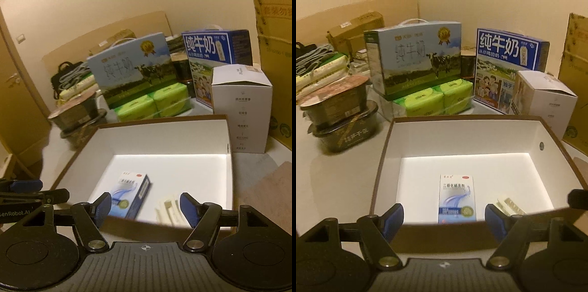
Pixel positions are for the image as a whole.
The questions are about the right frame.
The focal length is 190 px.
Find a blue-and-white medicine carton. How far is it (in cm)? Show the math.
Location: (457, 198)
Edges: (439, 198), (474, 198)
Size in the image = 474 − 439 = 35 px
True size ≈ 6.4 cm
Distance from the camera = focal length × true size / size in the image = 190 × 6.4 / 35 = 34.7 cm
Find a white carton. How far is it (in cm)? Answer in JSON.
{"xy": [549, 101], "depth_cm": 38.5}
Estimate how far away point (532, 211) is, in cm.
35.3
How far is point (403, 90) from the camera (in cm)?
50.6
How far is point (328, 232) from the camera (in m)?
0.07
